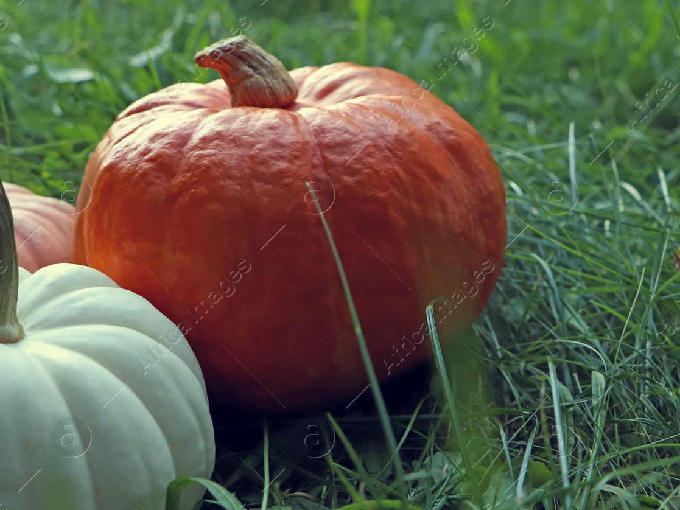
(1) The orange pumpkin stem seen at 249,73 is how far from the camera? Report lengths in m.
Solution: 0.609 m
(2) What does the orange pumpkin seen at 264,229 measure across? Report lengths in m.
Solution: 0.218 m
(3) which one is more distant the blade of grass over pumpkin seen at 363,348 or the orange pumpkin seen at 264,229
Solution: the orange pumpkin
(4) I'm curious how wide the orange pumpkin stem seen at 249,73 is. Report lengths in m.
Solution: 0.035 m
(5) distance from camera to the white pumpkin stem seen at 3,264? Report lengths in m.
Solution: 0.513 m
